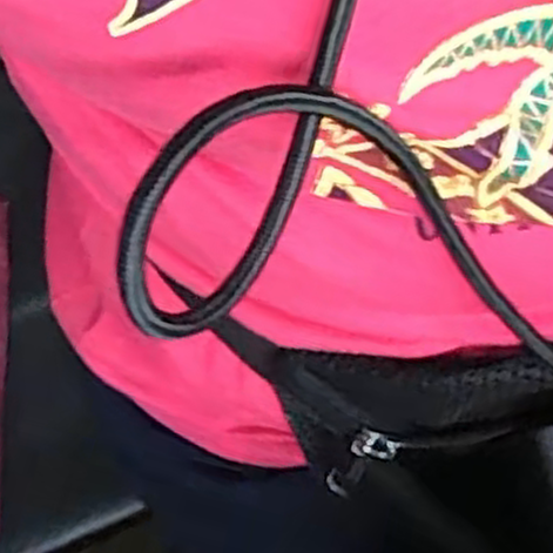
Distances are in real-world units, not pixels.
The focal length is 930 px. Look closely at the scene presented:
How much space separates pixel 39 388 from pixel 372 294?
293 mm

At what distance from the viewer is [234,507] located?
42.3cm

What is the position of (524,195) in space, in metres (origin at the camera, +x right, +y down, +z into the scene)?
(0.056, -0.019, 0.213)

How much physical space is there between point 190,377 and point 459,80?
197 millimetres

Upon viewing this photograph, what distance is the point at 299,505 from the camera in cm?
38.3

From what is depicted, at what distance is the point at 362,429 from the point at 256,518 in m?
0.120

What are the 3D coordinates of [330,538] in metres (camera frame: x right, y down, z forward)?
(0.022, 0.106, 0.392)

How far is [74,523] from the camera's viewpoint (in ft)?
1.581

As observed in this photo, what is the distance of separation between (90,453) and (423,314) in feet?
0.915

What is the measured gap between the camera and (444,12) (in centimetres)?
18.3

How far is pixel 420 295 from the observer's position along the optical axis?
0.258 m

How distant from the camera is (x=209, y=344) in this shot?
34.4 cm

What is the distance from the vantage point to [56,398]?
50.5 centimetres

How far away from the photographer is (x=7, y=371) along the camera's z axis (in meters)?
0.503

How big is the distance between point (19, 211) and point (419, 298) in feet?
1.041

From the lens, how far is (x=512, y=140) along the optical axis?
7.93 inches

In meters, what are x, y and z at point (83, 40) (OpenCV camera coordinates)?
(-0.040, -0.049, 0.188)
